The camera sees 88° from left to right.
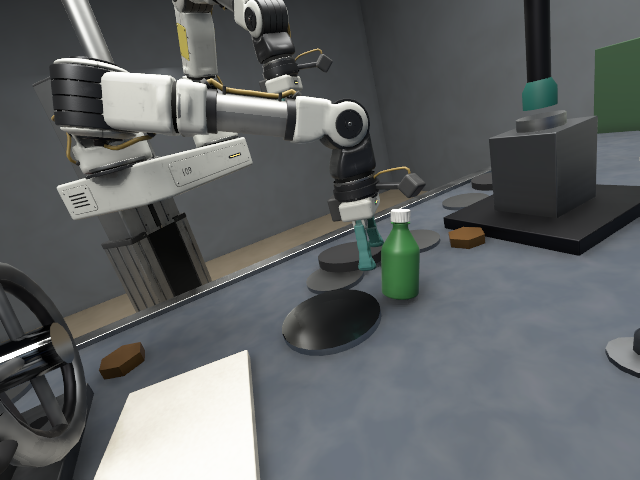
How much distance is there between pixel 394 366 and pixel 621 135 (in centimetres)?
120.1

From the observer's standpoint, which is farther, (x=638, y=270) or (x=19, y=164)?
(x=19, y=164)

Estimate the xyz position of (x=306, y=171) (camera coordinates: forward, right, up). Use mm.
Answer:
(3822, -156, 790)

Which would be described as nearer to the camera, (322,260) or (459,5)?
(322,260)

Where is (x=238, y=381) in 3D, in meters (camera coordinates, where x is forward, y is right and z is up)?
(0.402, -0.099, -0.172)

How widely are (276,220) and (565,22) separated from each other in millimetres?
2906

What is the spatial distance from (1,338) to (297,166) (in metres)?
3.143

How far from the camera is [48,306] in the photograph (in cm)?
38.7

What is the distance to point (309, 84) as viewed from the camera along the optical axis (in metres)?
3.641

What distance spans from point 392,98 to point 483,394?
13.097ft

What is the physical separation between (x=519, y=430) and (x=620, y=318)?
19.7 centimetres

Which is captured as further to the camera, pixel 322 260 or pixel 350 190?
pixel 322 260

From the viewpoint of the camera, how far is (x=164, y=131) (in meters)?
0.393

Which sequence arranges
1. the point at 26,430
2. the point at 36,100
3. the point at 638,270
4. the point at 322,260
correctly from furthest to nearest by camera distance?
the point at 36,100 > the point at 322,260 > the point at 638,270 > the point at 26,430

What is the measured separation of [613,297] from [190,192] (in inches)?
133.59

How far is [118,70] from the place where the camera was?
39.7 centimetres

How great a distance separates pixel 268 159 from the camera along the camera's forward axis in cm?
359.9

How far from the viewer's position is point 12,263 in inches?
110.21

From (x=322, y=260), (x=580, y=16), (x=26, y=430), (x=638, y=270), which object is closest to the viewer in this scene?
(x=26, y=430)

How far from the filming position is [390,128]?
4.045 meters

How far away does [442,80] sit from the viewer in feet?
10.343

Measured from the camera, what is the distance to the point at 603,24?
2.016m

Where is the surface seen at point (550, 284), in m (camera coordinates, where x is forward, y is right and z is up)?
(0.448, 0.311, -0.060)
